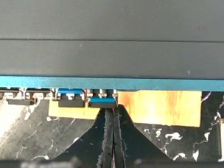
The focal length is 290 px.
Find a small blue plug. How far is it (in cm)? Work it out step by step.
Position in the image: (102, 102)
Edge pixels: (88, 102), (116, 102)
Span in the image = 116 − 88 = 28 px
Actual span ≈ 1.2 cm
Depth = focal length × actual span / span in the image = 290 × 1.2 / 28 = 12.4 cm
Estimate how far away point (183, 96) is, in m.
0.425
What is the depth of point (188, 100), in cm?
42.5
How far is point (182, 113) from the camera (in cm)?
42.3
